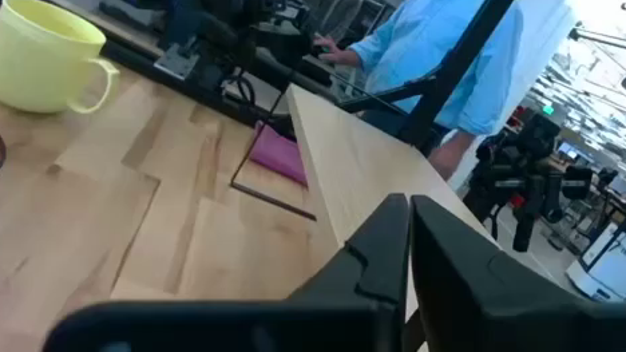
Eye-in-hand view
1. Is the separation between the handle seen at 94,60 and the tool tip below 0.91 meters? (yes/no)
Yes.
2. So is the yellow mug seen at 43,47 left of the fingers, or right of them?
Left, judging by the image.
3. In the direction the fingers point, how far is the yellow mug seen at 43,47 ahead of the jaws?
Something like 29.7 centimeters.
